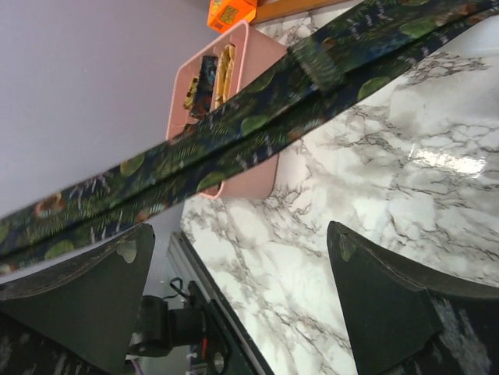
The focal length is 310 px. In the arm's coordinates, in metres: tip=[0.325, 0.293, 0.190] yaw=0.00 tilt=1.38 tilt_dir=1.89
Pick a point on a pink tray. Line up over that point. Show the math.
Pink tray: pixel (257, 51)
Spot straight below the gripper: (437, 250)
Gap right in the image ≈ -0.131 m
Gap up in the image ≈ 0.260 m
Image right, in the arm's axes = (cos(yaw), sin(yaw)) = (cos(0.00), sin(0.00)) = (1.000, 0.000)
Image up, in the arm's axes = (-sin(yaw), cos(yaw)) = (0.000, 1.000)
Move = gap right × image right + gap up × image up = -0.131 × (1.000, 0.000) + 0.260 × (0.000, 1.000) = (-0.131, 0.260) m
Target = tip + move = (0.325, 0.293) + (-0.131, 0.260) = (0.194, 0.553) m
Distance to move = √((-0.131)² + 0.260²) = 0.291 m
Lined up already (within 0.02 m)? 0.291 ≥ 0.02, so no
